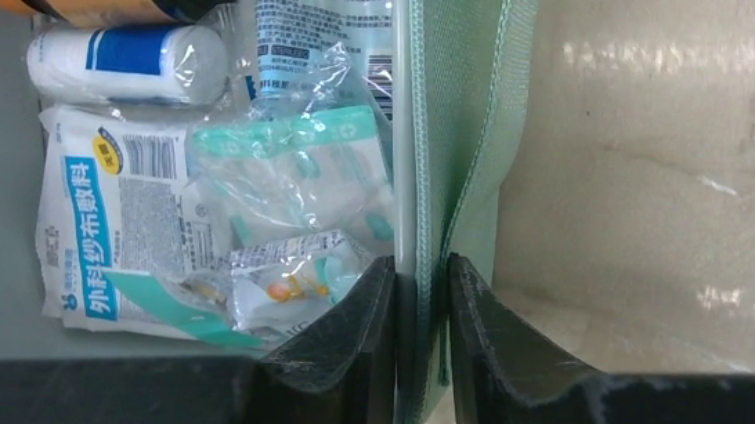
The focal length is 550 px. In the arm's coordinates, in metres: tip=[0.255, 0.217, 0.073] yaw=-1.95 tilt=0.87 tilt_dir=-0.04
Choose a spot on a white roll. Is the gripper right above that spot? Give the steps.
White roll: pixel (173, 65)
Spot straight below the gripper: (483, 240)
Error right in the picture ≈ -0.101 m
Error up in the picture ≈ 0.063 m
Picture right, in the arm's axes = (cos(yaw), sin(yaw)) = (cos(-1.95), sin(-1.95)) = (-0.370, -0.929)
Picture up, in the arm's axes = (-sin(yaw), cos(yaw)) = (0.929, -0.370)
Move = error right × picture right + error up × picture up = -0.101 × (-0.370, -0.929) + 0.063 × (0.929, -0.370) = (0.096, 0.071) m
Goal = tip + move = (0.255, 0.217) + (0.096, 0.071) = (0.351, 0.288) m
Distance to move = √(0.096² + 0.071²) = 0.119 m
Lined up (within 0.02 m)? 0.119 ≥ 0.02, so no
